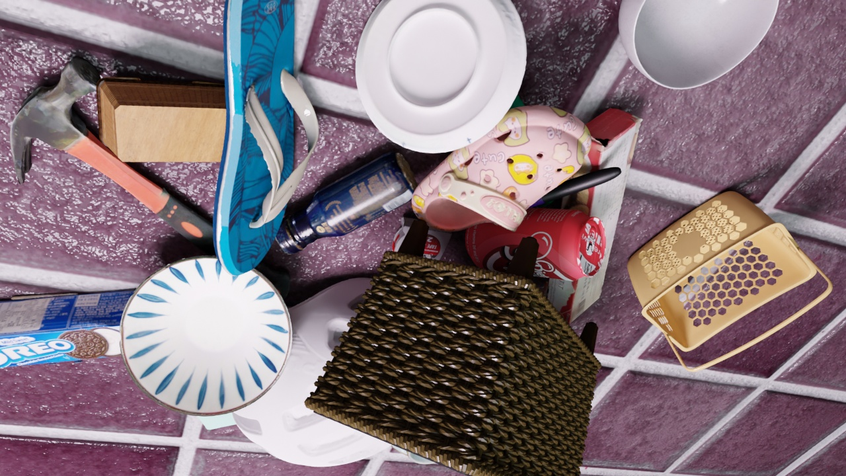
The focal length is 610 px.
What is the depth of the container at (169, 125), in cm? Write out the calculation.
Edges: (98, 118), (225, 118)
Physical span ≈ 11.3 cm
Span in pixels = 225 - 98 = 127 px
Depth = focal length × physical span / span in pixels = 610 × 11.3 / 127 = 54.3 cm
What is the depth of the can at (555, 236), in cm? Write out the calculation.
Edges: (465, 233), (605, 249)
Physical span ≈ 15.5 cm
Span in pixels = √((605 - 465)² + (249 - 233)²) = 141 px
Depth = focal length × physical span / span in pixels = 610 × 15.5 / 141 = 67.1 cm
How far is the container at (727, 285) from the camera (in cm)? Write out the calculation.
Edges: (653, 325), (789, 232)
Physical span ≈ 20.0 cm
Span in pixels = √((789 - 653)² + (325 - 232)²) = 165 px
Depth = focal length × physical span / span in pixels = 610 × 20.0 / 165 = 73.9 cm
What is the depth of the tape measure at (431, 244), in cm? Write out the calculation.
Edges: (396, 232), (445, 251)
Physical span ≈ 6.1 cm
Span in pixels = √((445 - 396)² + (251 - 232)²) = 53 px
Depth = focal length × physical span / span in pixels = 610 × 6.1 / 53 = 70.2 cm
